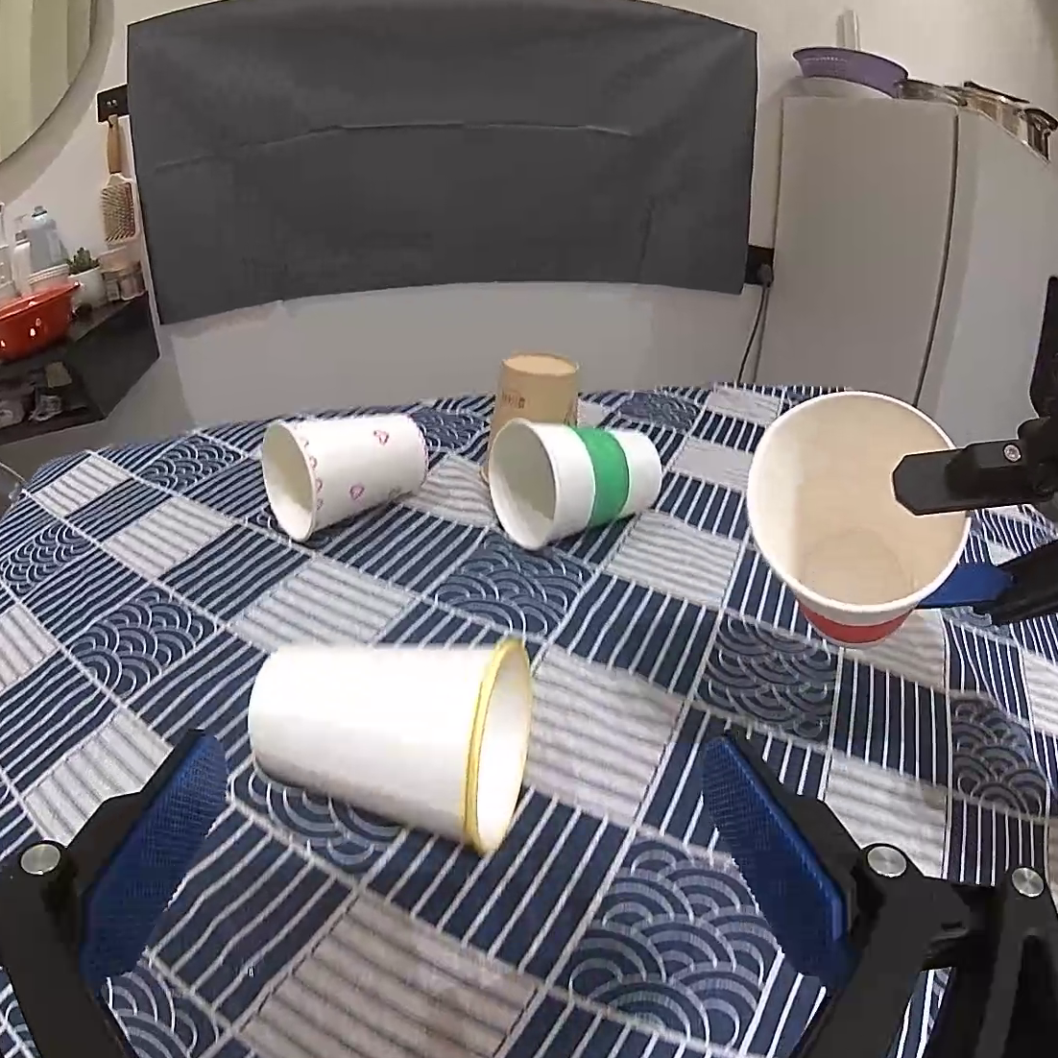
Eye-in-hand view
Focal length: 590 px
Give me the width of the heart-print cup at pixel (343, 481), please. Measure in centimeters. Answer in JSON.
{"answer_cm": 6.2}
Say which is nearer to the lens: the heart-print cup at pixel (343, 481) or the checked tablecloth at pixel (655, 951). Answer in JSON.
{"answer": "checked tablecloth"}
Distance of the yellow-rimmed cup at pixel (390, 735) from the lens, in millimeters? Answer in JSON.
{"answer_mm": 176}
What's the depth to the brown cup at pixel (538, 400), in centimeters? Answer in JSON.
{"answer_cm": 36.1}
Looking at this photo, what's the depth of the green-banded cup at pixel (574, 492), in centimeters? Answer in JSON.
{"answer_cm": 31.8}
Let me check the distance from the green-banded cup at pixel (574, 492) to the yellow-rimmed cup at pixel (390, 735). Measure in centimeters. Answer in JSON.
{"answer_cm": 18.9}
